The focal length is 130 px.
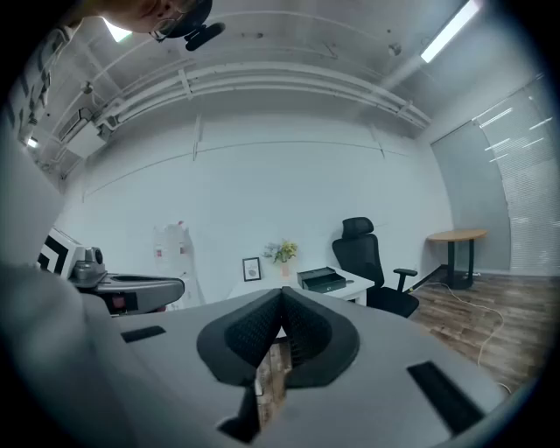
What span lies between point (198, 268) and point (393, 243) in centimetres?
223.8

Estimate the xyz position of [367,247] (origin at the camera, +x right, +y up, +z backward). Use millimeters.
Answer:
(896, -241, -1192)

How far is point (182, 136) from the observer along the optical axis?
4.128 feet

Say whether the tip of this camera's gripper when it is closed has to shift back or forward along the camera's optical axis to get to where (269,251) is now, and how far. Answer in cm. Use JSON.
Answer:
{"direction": "forward", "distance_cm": 101.3}

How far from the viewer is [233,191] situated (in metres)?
1.24

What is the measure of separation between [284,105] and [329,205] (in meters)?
1.50

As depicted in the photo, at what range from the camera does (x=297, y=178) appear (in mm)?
1327

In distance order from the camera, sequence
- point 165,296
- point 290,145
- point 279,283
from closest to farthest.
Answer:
point 165,296, point 279,283, point 290,145

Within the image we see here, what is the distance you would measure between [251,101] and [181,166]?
4.208 feet

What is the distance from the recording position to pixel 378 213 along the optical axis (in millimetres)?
1386

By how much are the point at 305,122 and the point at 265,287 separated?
6.212 feet

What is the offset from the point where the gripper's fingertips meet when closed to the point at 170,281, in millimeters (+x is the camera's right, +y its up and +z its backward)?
(-119, -14, -13)

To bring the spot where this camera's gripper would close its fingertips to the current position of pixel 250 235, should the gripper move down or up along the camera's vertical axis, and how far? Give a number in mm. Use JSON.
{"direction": "down", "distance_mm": 62}

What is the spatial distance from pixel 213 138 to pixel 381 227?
226.6 centimetres

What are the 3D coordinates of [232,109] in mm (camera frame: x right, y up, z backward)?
(-626, 1502, -1374)

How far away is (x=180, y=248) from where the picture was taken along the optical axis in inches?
40.40

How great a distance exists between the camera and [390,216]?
1.40m

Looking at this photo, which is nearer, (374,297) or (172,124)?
(374,297)

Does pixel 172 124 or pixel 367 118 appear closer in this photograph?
pixel 172 124

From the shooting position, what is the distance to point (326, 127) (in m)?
1.47

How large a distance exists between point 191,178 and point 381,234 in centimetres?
223.7

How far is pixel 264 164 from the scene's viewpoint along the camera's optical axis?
51.51 inches

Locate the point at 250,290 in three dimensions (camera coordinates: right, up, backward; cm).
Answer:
(-21.3, -48.8, -89.8)

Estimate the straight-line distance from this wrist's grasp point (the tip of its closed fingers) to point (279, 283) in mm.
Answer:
940

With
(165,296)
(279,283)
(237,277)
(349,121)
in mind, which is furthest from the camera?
(349,121)

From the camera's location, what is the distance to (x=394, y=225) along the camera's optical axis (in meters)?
1.40

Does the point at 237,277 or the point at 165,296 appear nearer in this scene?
the point at 165,296
